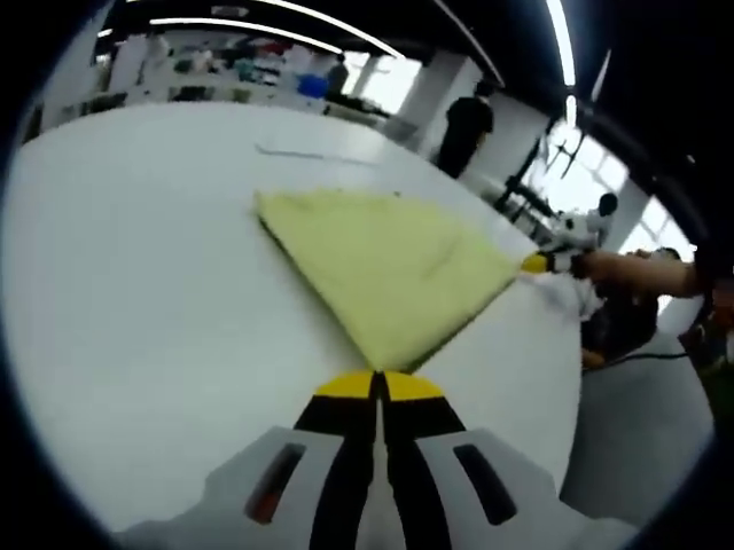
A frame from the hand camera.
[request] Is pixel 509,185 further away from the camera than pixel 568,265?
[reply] Yes.
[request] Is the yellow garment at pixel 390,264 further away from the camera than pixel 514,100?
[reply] No.
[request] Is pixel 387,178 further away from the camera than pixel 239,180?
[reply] Yes.
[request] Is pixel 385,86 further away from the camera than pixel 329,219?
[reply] Yes.
